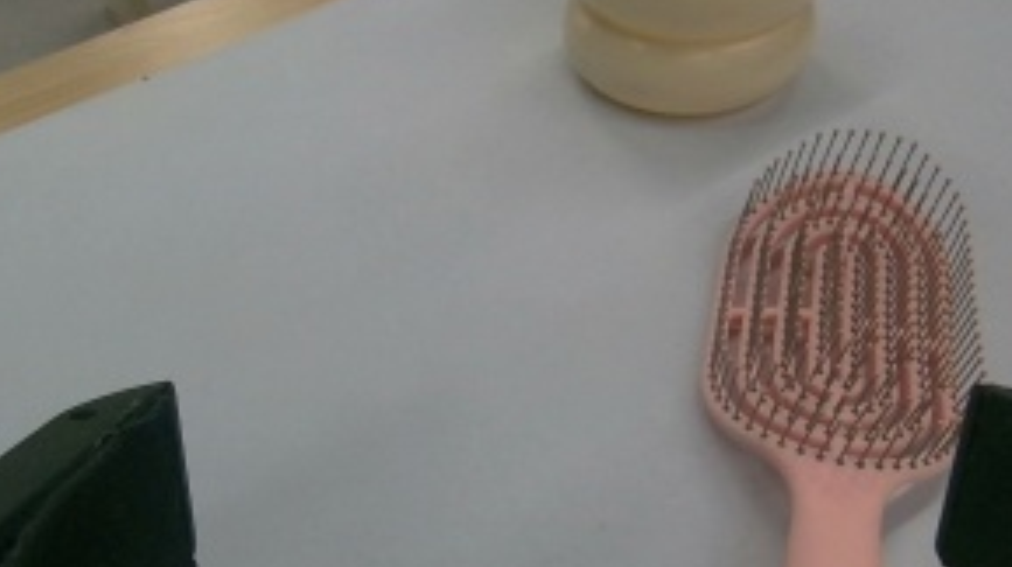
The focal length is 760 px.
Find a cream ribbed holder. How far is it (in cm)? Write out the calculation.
Position in the image: (688, 43)
Endpoints: (569, 45), (807, 45)
Size in pixels = 807 − 569 = 238 px
Physical size ≈ 9.4 cm
Depth = focal length × physical size / size in pixels = 760 × 9.4 / 238 = 30.0 cm
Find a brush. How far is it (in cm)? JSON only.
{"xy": [842, 376], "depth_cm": 22.0}
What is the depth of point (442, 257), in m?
0.28
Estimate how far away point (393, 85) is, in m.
0.34
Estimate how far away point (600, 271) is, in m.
0.27
